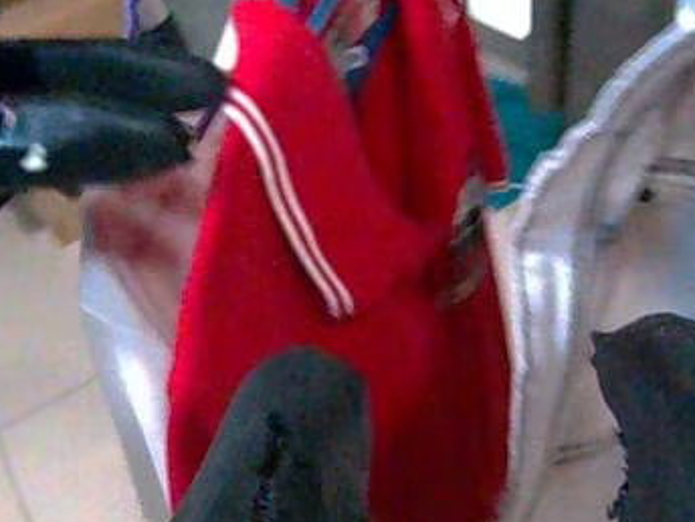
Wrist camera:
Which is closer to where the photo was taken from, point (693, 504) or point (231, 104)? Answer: Point (693, 504) is closer.
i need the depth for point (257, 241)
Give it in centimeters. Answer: Maybe 25.9 cm.
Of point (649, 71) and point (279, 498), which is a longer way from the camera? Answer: point (649, 71)
